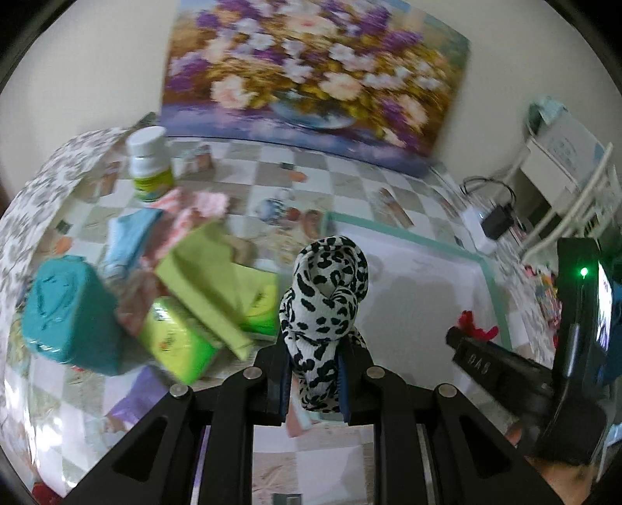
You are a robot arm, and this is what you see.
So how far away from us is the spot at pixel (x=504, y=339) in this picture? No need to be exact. ~256 mm
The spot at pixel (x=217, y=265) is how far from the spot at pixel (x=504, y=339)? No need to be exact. ~398 mm
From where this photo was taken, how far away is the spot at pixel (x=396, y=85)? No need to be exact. ~348 mm
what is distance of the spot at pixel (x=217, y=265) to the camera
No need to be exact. ~216 mm
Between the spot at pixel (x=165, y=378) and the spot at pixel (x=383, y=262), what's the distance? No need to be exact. ~283 mm
